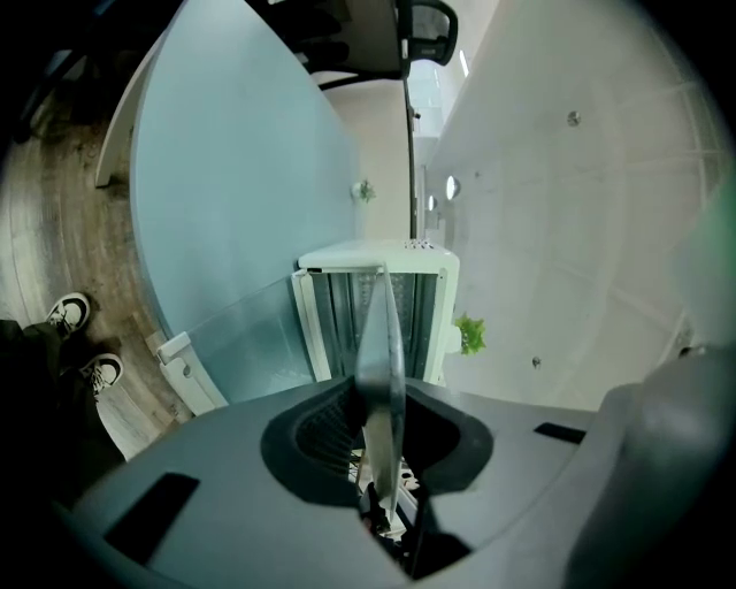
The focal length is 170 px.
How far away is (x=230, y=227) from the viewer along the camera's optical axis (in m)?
0.157

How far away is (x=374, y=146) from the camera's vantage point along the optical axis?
65.3cm

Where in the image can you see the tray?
(381, 345)

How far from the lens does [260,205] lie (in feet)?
0.652

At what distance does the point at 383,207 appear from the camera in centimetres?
74.5

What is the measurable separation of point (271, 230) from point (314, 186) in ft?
0.616

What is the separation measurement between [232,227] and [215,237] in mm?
27

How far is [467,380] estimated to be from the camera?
10.782 ft

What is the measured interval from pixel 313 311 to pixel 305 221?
181 millimetres

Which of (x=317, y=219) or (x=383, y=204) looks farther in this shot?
(x=383, y=204)

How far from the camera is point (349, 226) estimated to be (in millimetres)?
613

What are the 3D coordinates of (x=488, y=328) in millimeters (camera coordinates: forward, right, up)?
(3605, 2763, -844)

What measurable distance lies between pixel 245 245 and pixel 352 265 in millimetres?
147

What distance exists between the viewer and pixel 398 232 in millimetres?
775

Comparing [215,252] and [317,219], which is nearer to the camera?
[215,252]

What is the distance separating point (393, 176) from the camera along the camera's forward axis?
69.2 centimetres

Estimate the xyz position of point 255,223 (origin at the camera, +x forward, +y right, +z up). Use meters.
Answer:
(0.195, -0.150, 0.090)

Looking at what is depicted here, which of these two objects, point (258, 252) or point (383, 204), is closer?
point (258, 252)
